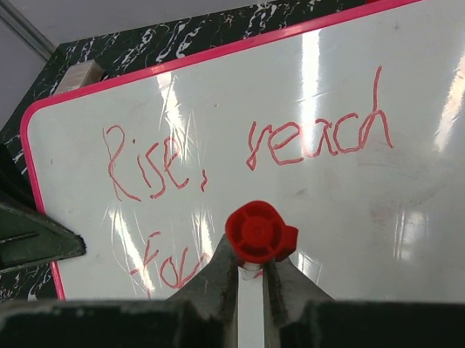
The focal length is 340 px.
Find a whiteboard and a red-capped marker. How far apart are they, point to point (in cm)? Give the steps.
Whiteboard: at (379, 126), depth: about 19.6 cm
Red-capped marker: at (259, 236), depth: about 8.7 cm
Gap in the image plane: about 8.7 cm
Depth gap = 19.6 - 8.7 = 10.9 cm
Distance = sqrt(gap in the image plane^2 + depth gap^2) = sqrt(8.7^2 + 10.9^2) = 13.9 cm
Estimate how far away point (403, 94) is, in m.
0.191
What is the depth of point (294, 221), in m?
0.216
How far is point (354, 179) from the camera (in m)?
0.204
